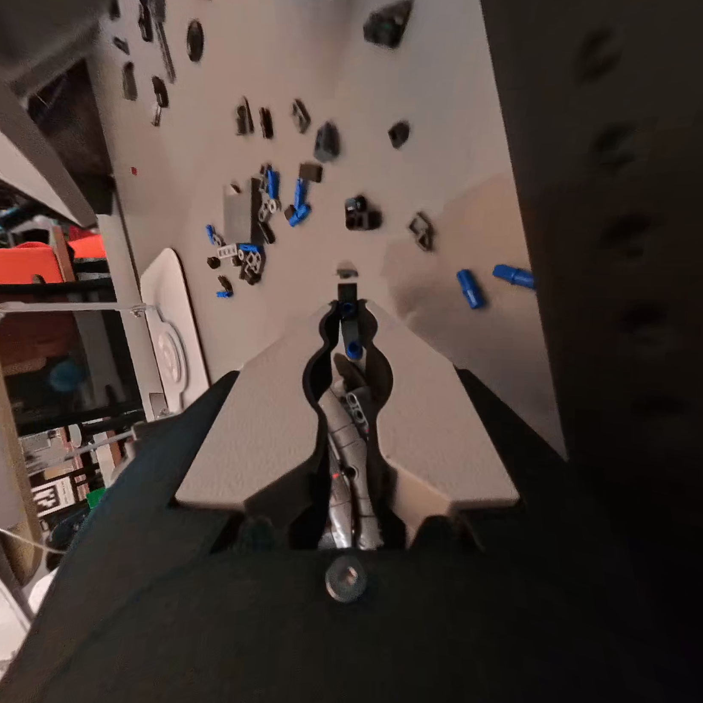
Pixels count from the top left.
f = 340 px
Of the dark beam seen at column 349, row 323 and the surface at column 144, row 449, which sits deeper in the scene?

dark beam seen at column 349, row 323

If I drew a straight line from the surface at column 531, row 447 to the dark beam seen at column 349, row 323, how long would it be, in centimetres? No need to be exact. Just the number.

8

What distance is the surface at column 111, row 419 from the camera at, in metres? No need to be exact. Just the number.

1.28

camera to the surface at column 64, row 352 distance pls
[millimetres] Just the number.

1122

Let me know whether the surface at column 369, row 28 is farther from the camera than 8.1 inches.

No.

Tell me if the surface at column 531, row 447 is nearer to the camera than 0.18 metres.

Yes.

